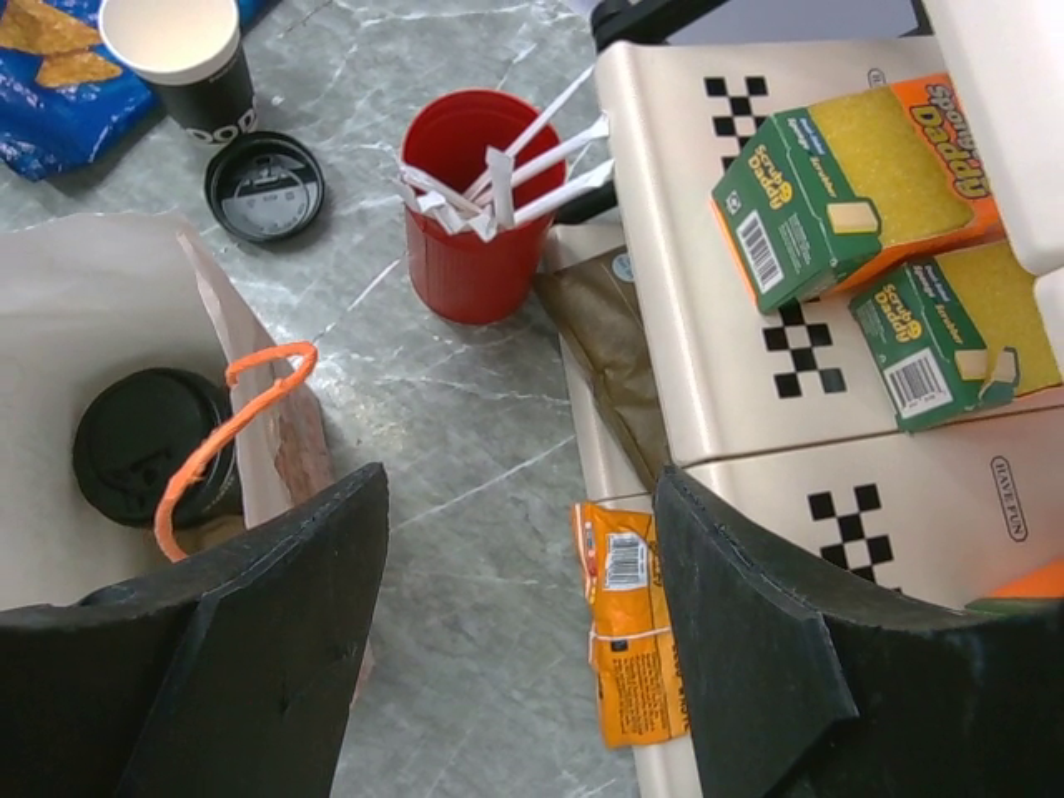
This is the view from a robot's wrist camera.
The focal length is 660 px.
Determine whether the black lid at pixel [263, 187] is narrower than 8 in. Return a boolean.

True

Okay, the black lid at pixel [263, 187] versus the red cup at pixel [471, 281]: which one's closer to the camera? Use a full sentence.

In this photo, of the black lid at pixel [263, 187] and the red cup at pixel [471, 281], the one closer to the camera is the red cup.

